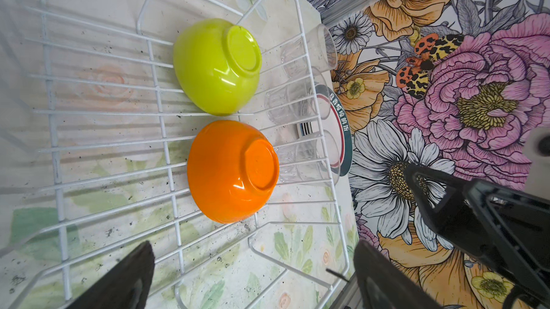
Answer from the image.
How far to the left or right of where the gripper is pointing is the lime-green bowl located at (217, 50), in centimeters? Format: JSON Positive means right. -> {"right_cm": -3.6}
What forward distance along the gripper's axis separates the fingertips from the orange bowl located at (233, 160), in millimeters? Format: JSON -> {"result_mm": 110}
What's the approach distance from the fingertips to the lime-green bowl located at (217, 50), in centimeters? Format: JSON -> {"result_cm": 16.3}
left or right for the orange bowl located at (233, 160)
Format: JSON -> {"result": "left"}
